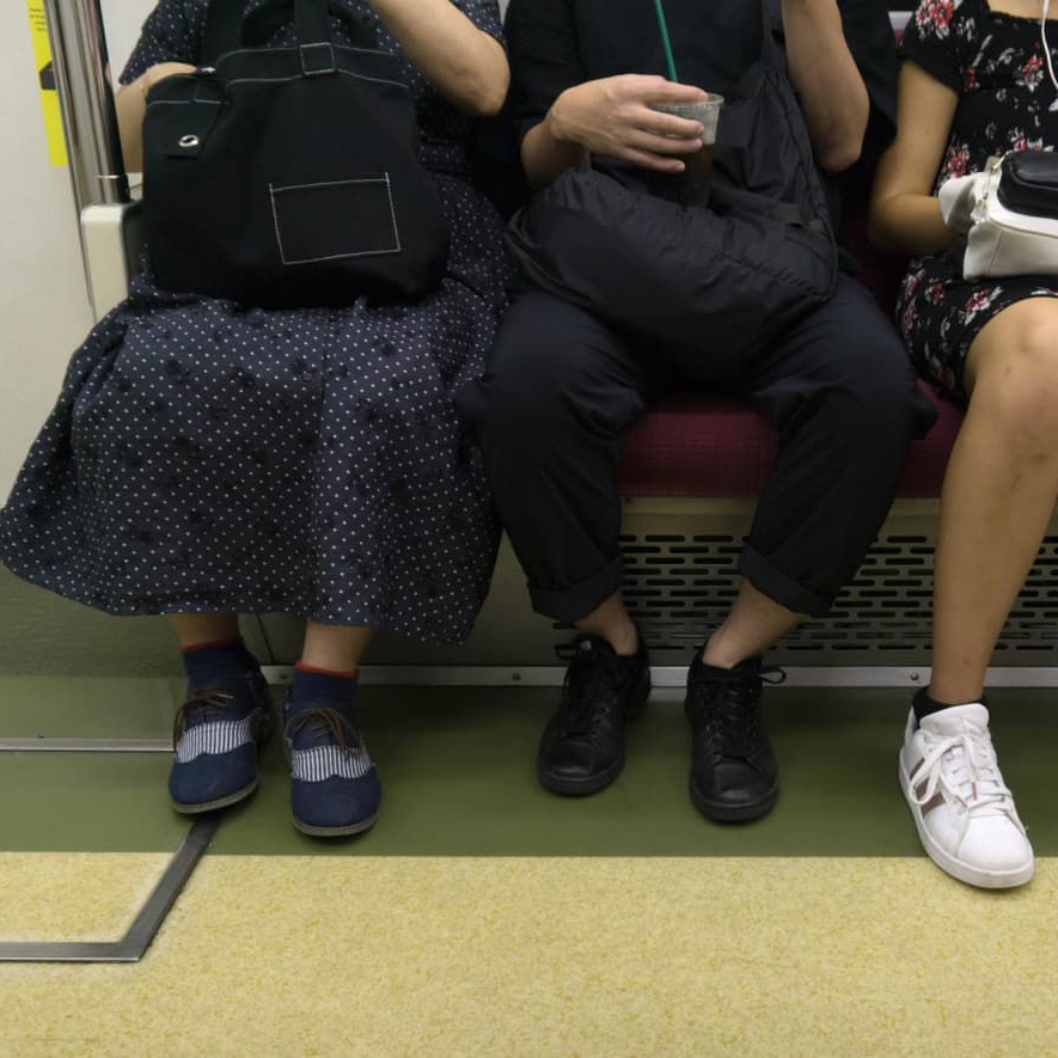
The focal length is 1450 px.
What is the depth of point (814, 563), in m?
1.44
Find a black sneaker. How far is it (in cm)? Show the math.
Location: (731, 740)
Opposite edges: (726, 670), (737, 821)
Size in the image = √((737 - 726)² + (821 - 670)²) = 151 px
Real size ≈ 15.8 cm
Depth = focal length × real size / size in the image = 1450 × 15.8 / 151 = 151.7 cm
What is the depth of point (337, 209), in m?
1.43
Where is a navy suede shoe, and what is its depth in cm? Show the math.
Location: (329, 771)
Opposite edges: (312, 703), (344, 835)
Size in the image = √((344 - 312)² + (835 - 703)²) = 136 px
Real size ≈ 13.5 cm
Depth = focal length × real size / size in the image = 1450 × 13.5 / 136 = 143.9 cm
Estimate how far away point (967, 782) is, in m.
1.42
